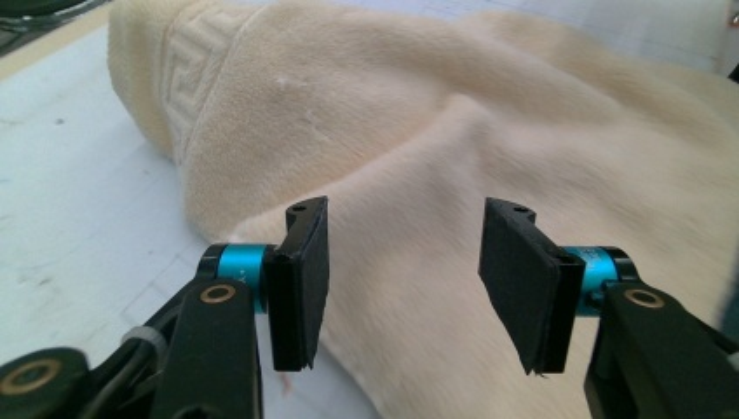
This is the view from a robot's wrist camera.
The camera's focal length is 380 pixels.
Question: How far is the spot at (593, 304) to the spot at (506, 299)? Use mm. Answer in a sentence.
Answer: The distance of the spot at (593, 304) from the spot at (506, 299) is about 19mm.

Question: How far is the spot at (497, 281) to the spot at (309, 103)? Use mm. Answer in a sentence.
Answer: The distance of the spot at (497, 281) from the spot at (309, 103) is about 143mm.

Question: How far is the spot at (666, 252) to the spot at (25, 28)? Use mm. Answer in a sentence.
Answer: The distance of the spot at (666, 252) from the spot at (25, 28) is about 1253mm.

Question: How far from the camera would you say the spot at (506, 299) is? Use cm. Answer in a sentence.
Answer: Relative to the camera, the spot at (506, 299) sits at a depth of 9.1cm.

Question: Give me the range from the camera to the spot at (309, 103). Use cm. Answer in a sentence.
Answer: The estimated depth of the spot at (309, 103) from the camera is 20.0cm.

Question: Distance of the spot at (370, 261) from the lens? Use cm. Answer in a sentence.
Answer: Measured from the camera, the spot at (370, 261) is 18.1cm away.

